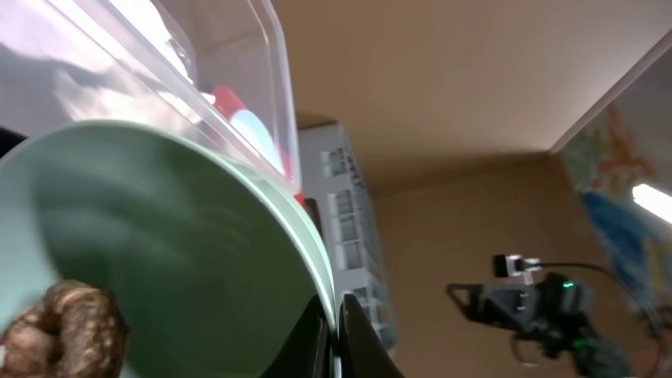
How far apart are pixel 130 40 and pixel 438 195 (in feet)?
3.778

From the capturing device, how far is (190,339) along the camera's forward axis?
5.44 inches

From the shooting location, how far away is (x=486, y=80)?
679 mm

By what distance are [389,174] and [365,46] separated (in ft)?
1.777

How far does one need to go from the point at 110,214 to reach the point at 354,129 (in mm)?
685

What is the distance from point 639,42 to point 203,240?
85.1 cm

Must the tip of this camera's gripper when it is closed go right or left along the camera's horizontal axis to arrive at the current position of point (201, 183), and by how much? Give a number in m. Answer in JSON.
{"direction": "left", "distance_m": 0.047}

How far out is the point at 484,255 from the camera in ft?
3.593

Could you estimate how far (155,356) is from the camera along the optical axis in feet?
0.447

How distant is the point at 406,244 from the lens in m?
1.170

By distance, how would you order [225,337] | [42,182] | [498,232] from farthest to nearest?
[498,232]
[225,337]
[42,182]

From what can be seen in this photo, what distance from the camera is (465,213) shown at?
1.143 m

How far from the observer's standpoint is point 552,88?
73.9 centimetres

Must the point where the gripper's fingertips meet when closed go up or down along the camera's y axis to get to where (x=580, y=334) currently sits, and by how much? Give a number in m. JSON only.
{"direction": "down", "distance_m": 0.202}

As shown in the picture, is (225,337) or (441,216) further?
(441,216)

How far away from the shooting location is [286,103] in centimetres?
29.6

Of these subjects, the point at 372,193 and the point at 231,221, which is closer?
the point at 231,221

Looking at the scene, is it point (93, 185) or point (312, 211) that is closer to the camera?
point (93, 185)

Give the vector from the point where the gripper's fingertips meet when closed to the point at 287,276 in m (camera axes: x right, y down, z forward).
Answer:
(-0.017, -0.002, 0.030)

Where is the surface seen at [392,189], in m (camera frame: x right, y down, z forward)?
(0.190, -0.001, 1.168)

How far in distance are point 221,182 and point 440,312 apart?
1.115m

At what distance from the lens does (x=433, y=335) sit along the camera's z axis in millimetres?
1079

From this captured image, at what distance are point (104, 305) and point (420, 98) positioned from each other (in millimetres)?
676

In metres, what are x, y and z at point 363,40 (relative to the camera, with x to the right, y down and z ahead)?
(0.043, -0.236, 0.538)

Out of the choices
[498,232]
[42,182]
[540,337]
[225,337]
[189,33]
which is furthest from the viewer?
[498,232]

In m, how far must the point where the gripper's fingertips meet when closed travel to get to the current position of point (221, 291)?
0.064

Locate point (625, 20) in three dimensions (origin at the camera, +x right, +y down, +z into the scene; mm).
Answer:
(492, -289, 575)
